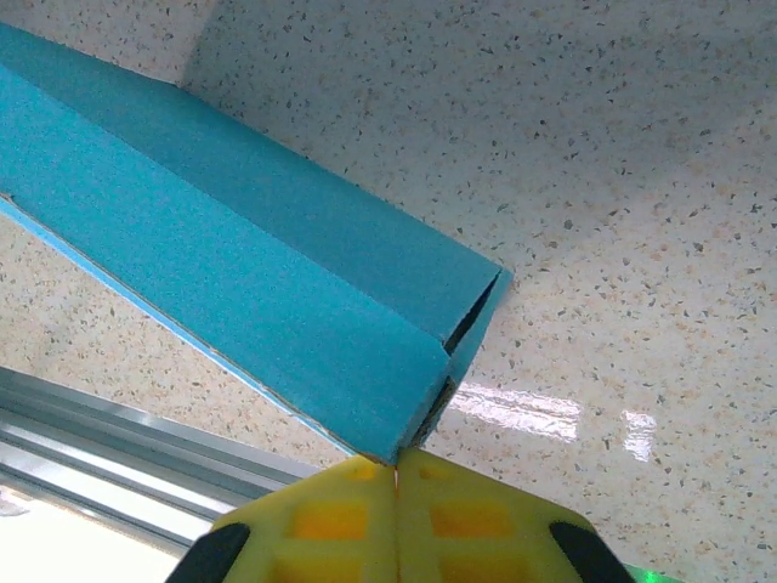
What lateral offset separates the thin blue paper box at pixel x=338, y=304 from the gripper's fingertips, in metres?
left: 0.013 metres
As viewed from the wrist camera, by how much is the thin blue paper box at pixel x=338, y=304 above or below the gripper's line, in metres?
up: 0.025 metres
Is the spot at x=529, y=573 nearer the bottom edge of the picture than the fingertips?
yes
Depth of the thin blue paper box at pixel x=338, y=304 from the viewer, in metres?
roughly 0.103 metres
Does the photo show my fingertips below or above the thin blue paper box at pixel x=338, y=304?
below
